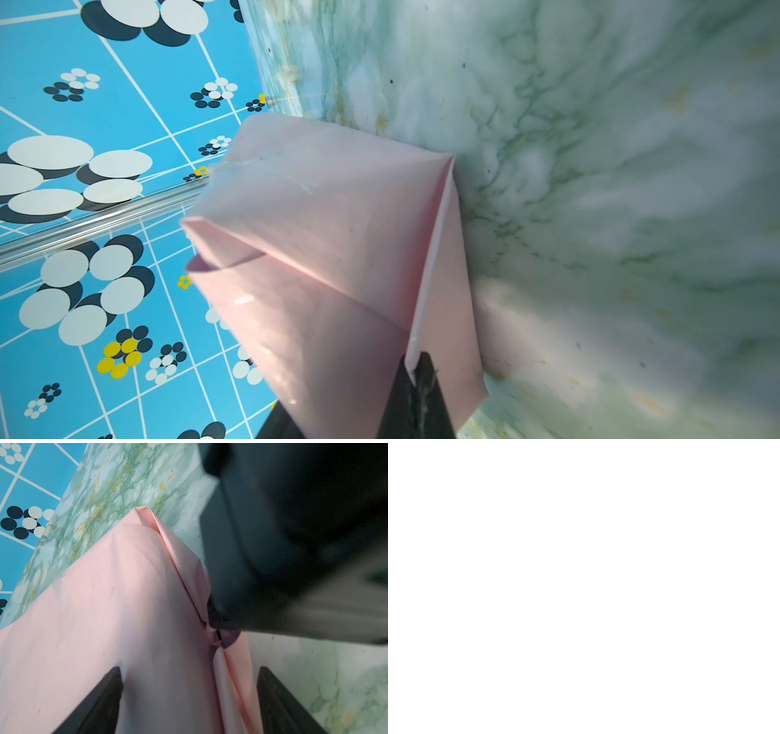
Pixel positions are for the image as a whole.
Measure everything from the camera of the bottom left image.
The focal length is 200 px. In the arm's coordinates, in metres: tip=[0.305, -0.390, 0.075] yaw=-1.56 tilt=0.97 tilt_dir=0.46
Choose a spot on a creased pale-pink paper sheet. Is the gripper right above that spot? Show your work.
Creased pale-pink paper sheet: at (93, 612)
Where the gripper would land: (232, 664)
Offset right in the picture ≈ -0.075 m
Offset up in the picture ≈ 0.034 m
Picture right, in the arm's axes = (cos(yaw), sin(yaw)) = (cos(-1.56), sin(-1.56)) = (0.011, -1.000)
Picture up, in the arm's axes = (-sin(yaw), cos(yaw)) = (1.000, 0.011)
Move = offset right × picture right + offset up × picture up = -0.075 × (0.011, -1.000) + 0.034 × (1.000, 0.011) = (0.033, 0.075) m
Target = tip + move = (0.305, -0.390) + (0.033, 0.075) = (0.338, -0.315) m
Distance to move = √(0.033² + 0.075²) = 0.082 m
Lined up (within 0.02 m)? 0.082 ≥ 0.02, so no
